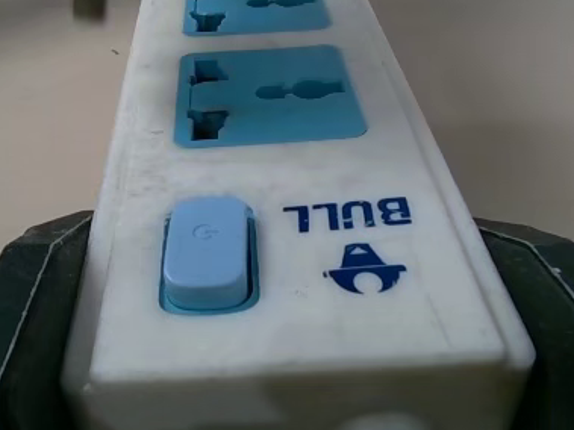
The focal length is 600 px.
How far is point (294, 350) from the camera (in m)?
0.065
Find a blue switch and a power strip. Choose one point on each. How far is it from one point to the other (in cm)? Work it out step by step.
Blue switch: at (208, 256), depth ~ 7.1 cm
Power strip: at (294, 314), depth ~ 6.8 cm
Offset in the image plane ~ 1.2 cm
Depth offset = 7.1 - 6.8 = 0.3 cm
Distance = sqrt(offset in the image plane**2 + depth offset**2) = sqrt(1.2**2 + 0.3**2) = 1.2 cm
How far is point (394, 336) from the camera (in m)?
0.065
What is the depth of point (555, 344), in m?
0.065
